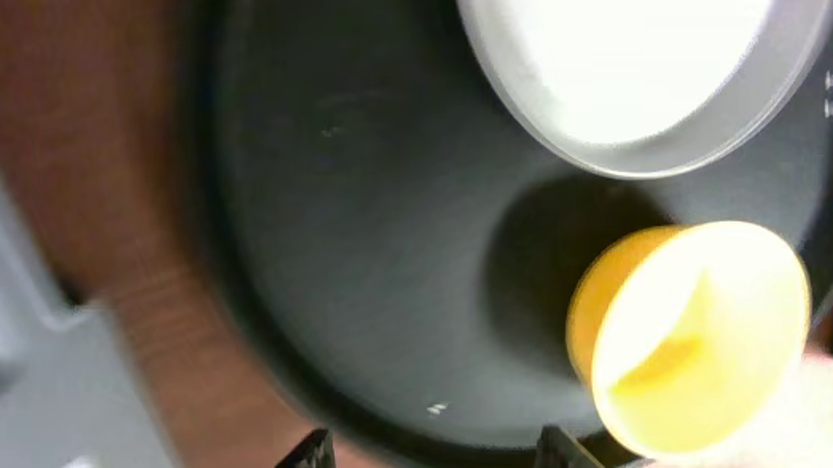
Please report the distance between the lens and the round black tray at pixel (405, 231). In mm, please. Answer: 238
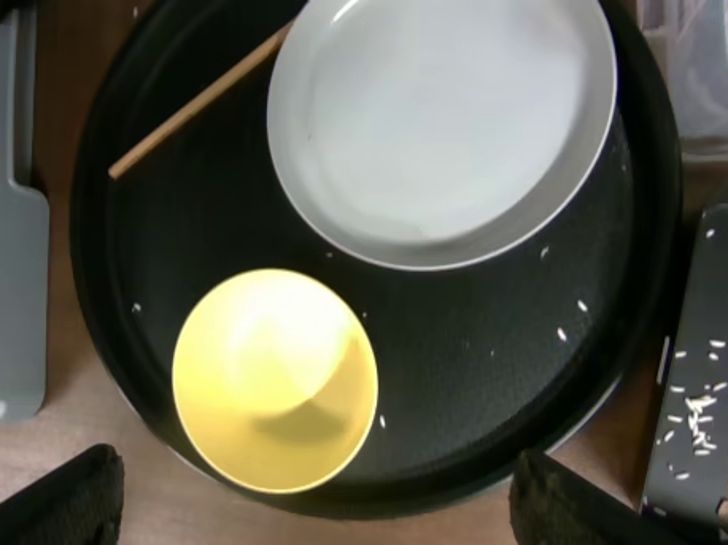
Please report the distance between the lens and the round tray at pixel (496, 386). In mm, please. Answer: 285
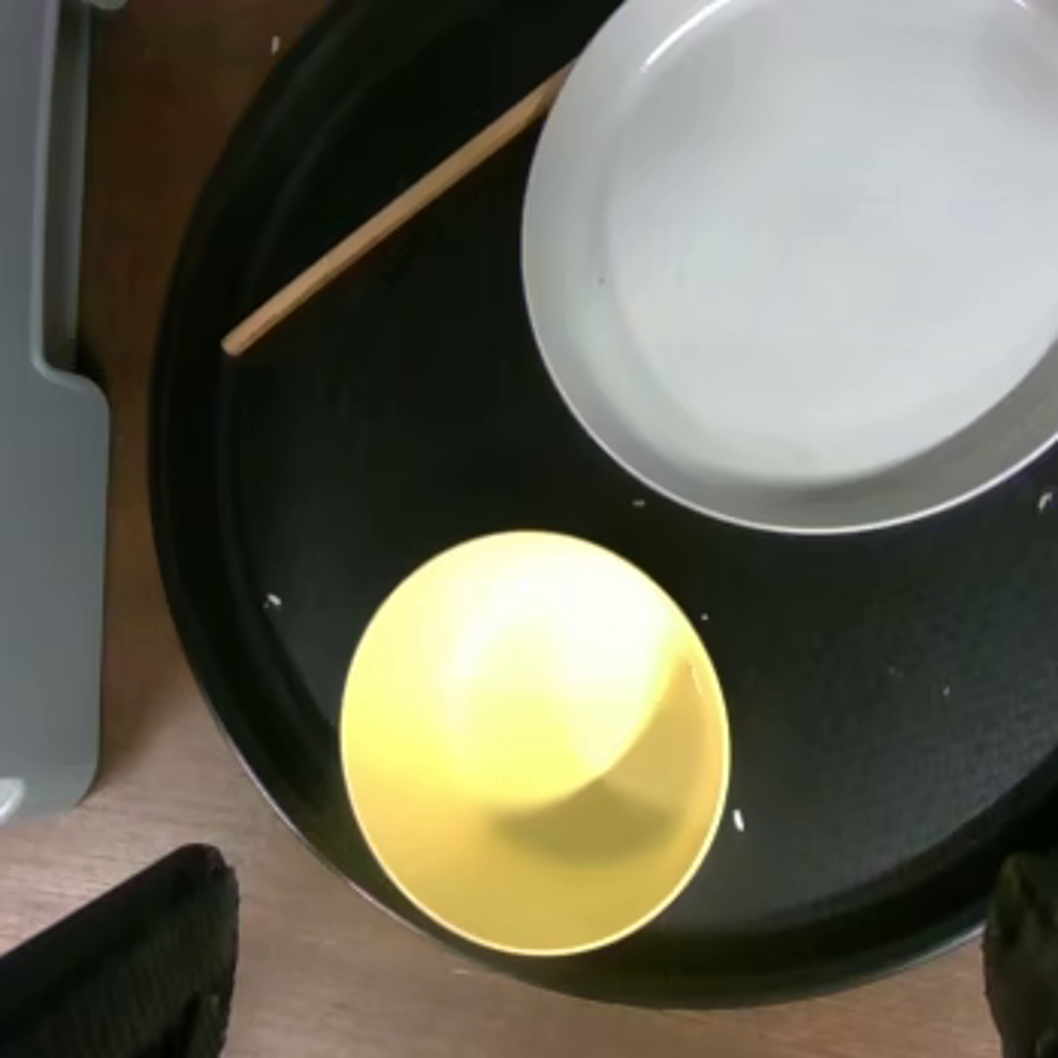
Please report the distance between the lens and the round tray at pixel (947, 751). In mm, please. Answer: 287
